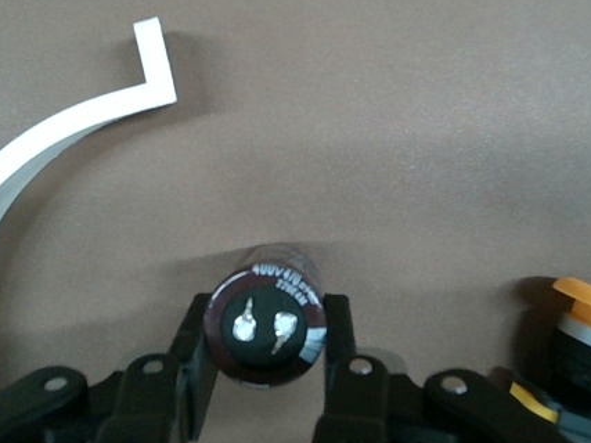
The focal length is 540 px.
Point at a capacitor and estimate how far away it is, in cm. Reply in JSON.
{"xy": [265, 321], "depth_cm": 12.6}
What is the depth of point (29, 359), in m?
0.163
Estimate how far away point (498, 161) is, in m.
0.190
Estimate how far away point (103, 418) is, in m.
0.107
